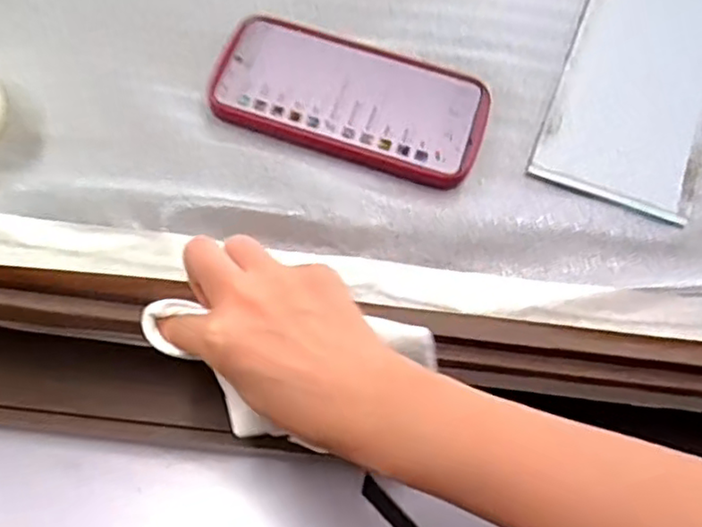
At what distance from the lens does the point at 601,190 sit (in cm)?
43.0

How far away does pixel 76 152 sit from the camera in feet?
1.285

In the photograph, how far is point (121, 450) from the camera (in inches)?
21.39

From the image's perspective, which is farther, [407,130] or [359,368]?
[407,130]

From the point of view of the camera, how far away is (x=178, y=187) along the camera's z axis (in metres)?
0.383

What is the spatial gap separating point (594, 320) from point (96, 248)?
0.285 meters

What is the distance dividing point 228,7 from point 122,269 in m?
0.206

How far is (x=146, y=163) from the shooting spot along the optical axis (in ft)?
1.279

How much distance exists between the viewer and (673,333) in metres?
0.397

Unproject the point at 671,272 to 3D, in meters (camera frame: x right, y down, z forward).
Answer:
(0.185, 0.006, 0.417)

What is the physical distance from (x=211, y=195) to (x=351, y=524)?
0.329m

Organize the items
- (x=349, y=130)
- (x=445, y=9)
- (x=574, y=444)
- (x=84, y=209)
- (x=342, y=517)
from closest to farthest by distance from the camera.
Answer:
1. (x=574, y=444)
2. (x=84, y=209)
3. (x=349, y=130)
4. (x=445, y=9)
5. (x=342, y=517)

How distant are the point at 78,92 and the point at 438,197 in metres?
0.238

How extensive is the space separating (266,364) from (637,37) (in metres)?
0.353

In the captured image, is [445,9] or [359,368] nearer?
[359,368]

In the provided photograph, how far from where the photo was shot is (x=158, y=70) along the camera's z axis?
1.408ft

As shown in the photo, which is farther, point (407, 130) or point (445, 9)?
point (445, 9)

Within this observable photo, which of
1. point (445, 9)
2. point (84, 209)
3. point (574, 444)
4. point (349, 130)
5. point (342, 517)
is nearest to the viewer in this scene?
point (574, 444)

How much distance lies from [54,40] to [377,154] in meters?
0.231

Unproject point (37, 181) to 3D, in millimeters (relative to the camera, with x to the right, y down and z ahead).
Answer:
(-189, -49, 380)

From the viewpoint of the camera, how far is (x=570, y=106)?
456 millimetres

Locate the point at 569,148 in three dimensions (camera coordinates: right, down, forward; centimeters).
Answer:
(13.3, -7.1, 43.9)

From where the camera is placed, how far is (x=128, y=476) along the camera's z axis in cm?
53.8
